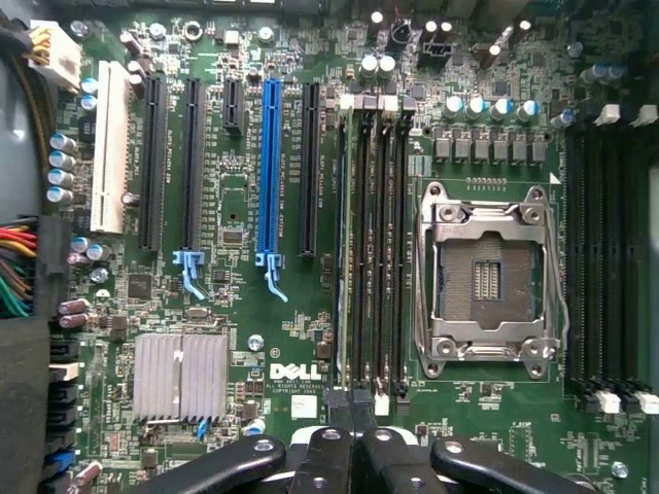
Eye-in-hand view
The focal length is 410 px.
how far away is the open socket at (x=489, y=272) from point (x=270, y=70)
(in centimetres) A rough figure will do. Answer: 16 cm
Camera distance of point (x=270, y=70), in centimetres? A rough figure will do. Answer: 22 cm
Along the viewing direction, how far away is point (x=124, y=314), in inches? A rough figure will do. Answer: 8 in
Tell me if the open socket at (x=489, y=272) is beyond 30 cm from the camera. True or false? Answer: False
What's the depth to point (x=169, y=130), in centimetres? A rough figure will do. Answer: 22 cm
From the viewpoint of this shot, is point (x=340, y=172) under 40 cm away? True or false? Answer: True
